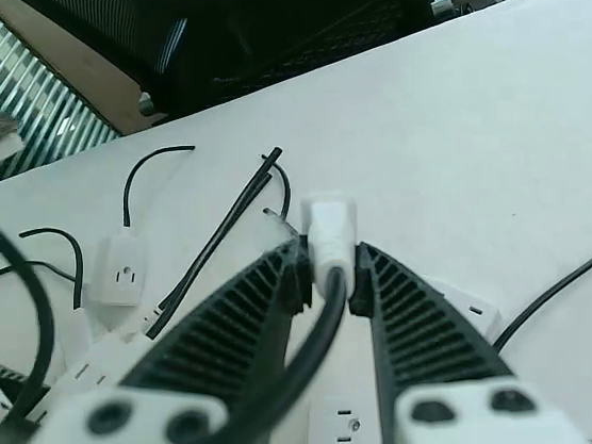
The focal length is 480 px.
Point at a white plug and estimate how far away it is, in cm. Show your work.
Pixel: (121, 273)
Edges: (114, 305), (128, 228)
Size in pixels = √((128 - 114)² + (305 - 228)²) = 78 px
Real size ≈ 5.4 cm
Depth = focal length × real size / size in pixels = 480 × 5.4 / 78 = 33.2 cm
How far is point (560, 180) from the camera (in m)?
0.294
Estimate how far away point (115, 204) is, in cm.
42.6
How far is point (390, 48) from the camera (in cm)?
43.6
